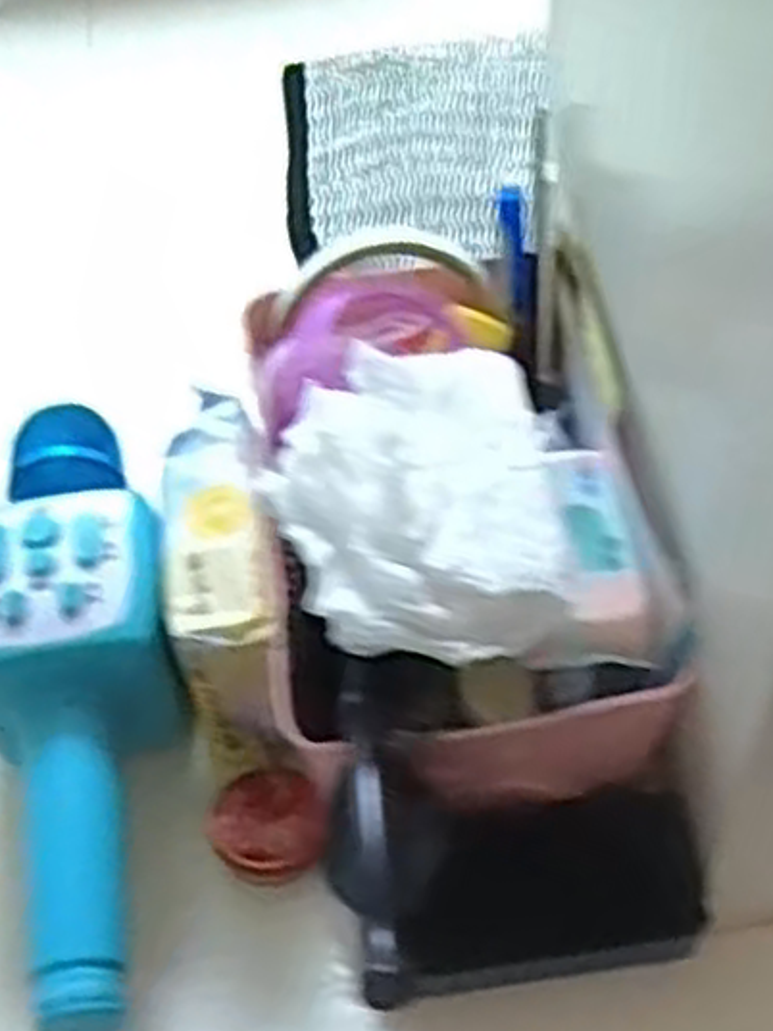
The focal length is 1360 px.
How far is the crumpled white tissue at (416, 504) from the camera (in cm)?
41.5
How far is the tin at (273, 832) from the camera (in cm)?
48.4
